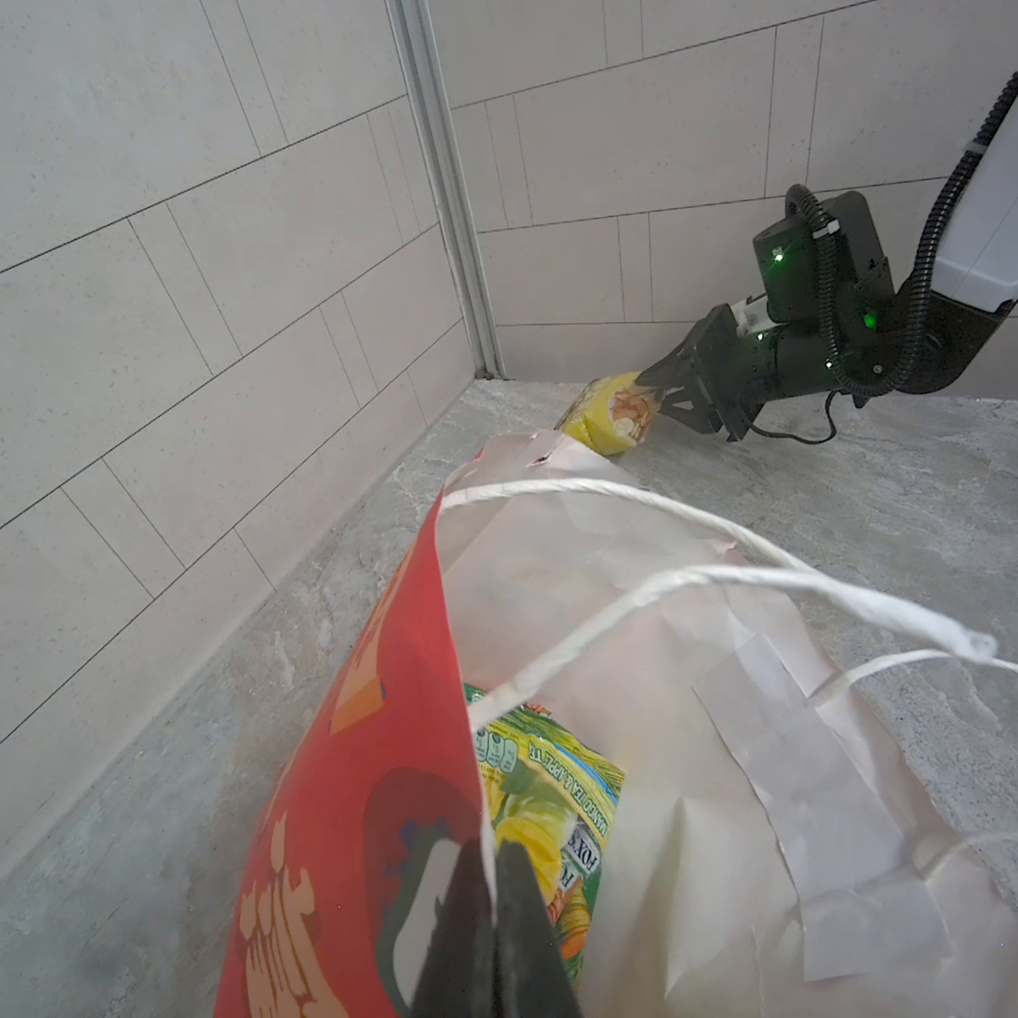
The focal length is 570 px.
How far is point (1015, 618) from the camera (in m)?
0.387
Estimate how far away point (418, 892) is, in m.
0.086
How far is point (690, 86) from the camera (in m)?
0.588
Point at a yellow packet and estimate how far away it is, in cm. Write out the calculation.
Position in the image: (612, 411)
Endpoints: (583, 391), (647, 430)
Size in pixels = sqrt((647 - 583)**2 + (430 - 391)**2) = 75 px
True size ~ 8.3 cm
Distance = focal length * true size / size in pixels = 570 * 8.3 / 75 = 63.1 cm
